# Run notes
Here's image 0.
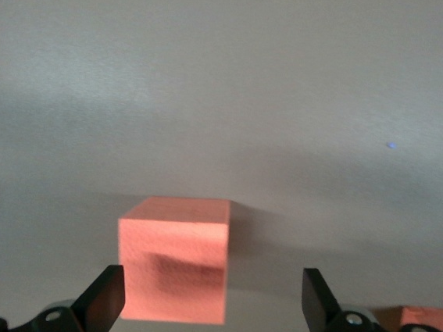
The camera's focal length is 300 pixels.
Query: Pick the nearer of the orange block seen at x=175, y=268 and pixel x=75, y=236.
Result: The orange block seen at x=175, y=268.
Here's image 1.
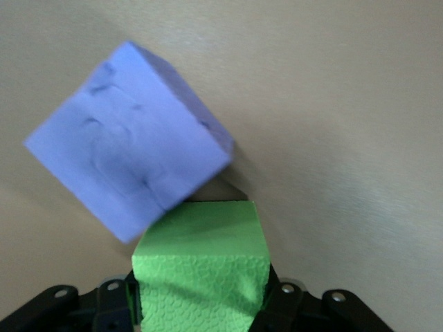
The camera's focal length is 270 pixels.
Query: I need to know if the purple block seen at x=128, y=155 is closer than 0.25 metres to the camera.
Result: Yep.
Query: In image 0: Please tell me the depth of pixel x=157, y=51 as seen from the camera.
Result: About 0.215 metres.
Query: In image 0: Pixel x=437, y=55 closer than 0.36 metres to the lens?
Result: Yep.
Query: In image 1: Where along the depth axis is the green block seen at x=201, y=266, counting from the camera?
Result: About 0.115 metres.
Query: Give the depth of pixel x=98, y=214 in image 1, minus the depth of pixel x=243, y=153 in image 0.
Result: -0.105 metres.
